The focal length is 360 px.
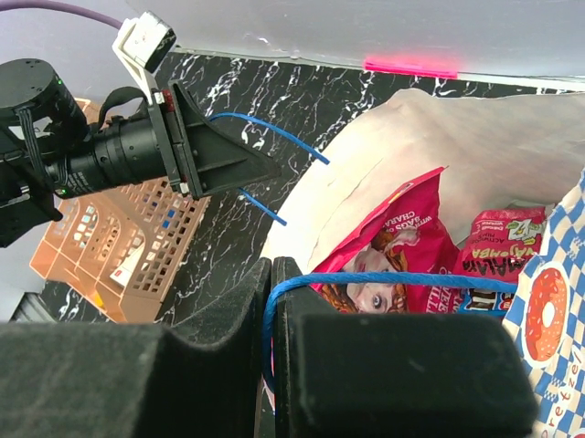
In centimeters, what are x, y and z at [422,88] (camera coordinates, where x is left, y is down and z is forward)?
(-20.2, -20.8, 55.7)

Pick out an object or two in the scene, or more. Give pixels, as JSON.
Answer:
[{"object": "peach-orange divider rack", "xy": [110, 246]}, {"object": "magenta packet", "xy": [402, 237]}]

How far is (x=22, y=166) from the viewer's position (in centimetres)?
28.5

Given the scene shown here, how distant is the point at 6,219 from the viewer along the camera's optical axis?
0.985 ft

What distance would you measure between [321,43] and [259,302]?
645 mm

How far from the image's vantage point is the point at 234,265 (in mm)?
620

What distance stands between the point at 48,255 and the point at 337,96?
0.688 metres

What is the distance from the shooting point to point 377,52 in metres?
0.597

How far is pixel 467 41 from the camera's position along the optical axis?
49.6 cm

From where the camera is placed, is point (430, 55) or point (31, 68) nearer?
point (31, 68)

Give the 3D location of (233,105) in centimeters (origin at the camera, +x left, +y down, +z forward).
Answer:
(12.5, -24.5, 74.9)

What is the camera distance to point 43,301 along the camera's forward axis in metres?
0.852

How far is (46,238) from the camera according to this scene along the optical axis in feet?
2.501

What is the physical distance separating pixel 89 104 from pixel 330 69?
15.96 inches

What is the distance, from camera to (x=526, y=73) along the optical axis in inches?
19.25

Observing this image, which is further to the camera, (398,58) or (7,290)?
(7,290)

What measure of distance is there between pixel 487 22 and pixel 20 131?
527 mm

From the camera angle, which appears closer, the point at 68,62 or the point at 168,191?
the point at 168,191
